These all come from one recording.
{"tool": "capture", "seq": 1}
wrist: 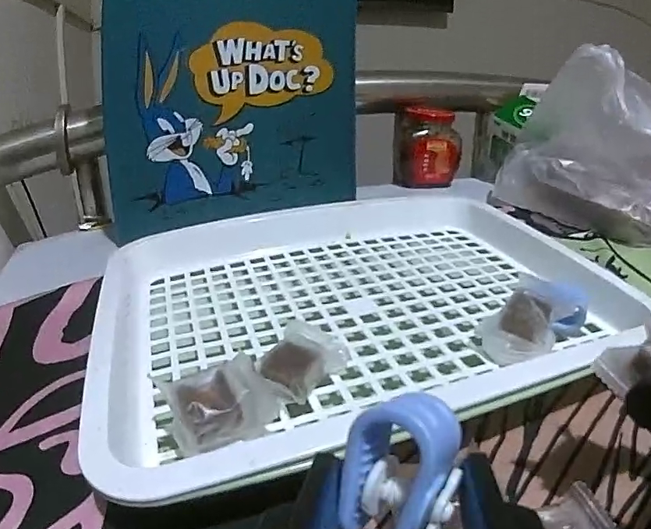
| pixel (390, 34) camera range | 159.1 cm |
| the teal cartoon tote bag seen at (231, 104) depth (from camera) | 45.4 cm |
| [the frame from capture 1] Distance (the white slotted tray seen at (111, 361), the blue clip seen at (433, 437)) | 17.3 cm |
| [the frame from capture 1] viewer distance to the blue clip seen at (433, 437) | 9.6 cm |
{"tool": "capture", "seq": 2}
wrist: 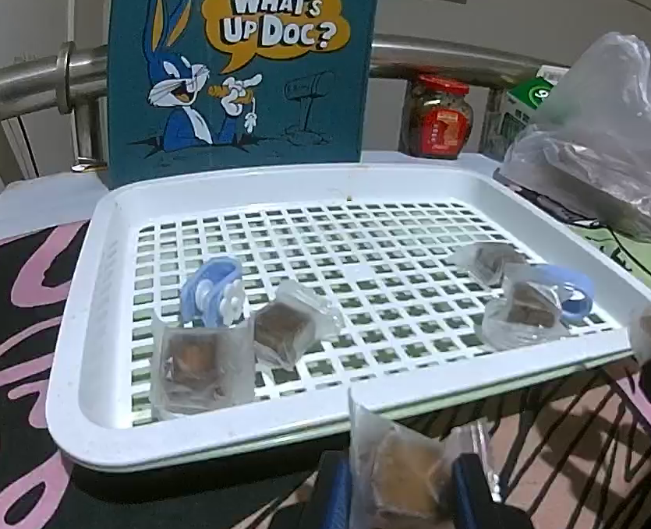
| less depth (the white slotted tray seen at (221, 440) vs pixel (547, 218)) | the white slotted tray seen at (221, 440) |
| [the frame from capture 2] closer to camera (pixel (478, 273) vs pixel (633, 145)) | pixel (478, 273) |
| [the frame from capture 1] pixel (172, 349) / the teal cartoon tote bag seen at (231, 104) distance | 28.3 cm |
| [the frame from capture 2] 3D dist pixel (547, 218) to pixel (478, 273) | 9.1 cm |
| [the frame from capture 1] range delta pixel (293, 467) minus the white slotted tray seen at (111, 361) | -5.7 cm |
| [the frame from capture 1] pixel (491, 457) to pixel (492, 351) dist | 6.1 cm |
